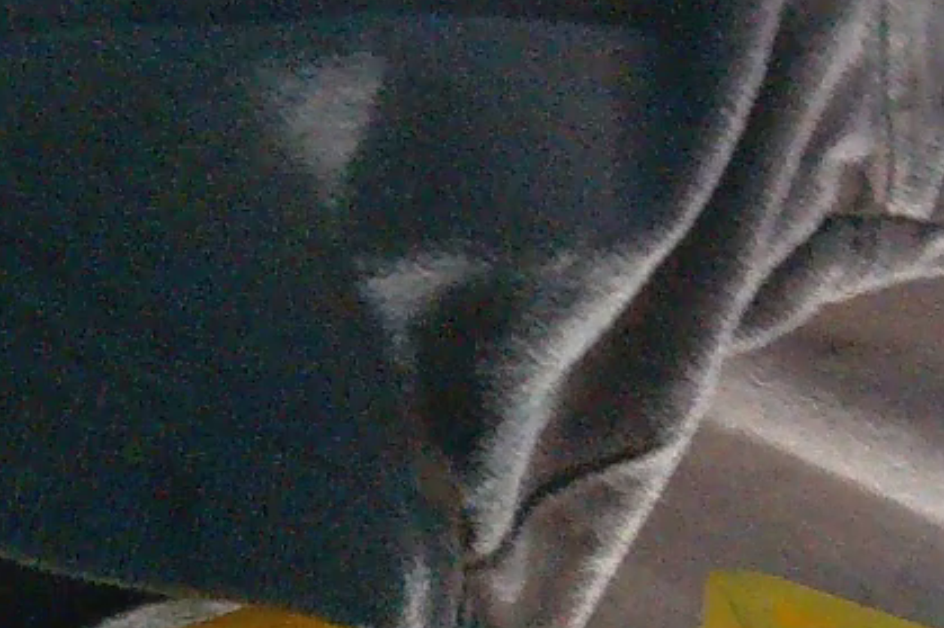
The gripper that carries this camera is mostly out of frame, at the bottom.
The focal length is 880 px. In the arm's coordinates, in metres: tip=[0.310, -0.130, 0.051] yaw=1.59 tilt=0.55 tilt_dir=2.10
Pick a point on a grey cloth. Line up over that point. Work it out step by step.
Grey cloth: pixel (390, 169)
Going straight down, the gripper lands at: (493, 543)
Offset right in the image ~ -0.011 m
Offset up in the image ~ 0.046 m
Image right, in the arm's axes = (cos(yaw), sin(yaw)) = (cos(1.59), sin(1.59)) = (-0.019, 1.000)
Image up, in the arm's axes = (-sin(yaw), cos(yaw)) = (-1.000, -0.019)
Move = offset right * image right + offset up * image up = -0.011 * (-0.019, 1.000) + 0.046 * (-1.000, -0.019) = (-0.046, -0.012) m
Goal = tip + move = (0.310, -0.130) + (-0.046, -0.012) = (0.264, -0.142) m
Length of the move = sqrt((-0.046)**2 + (-0.012)**2) = 0.048 m
Lined up before the move (within 0.02 m)? 0.048 >= 0.02, so no
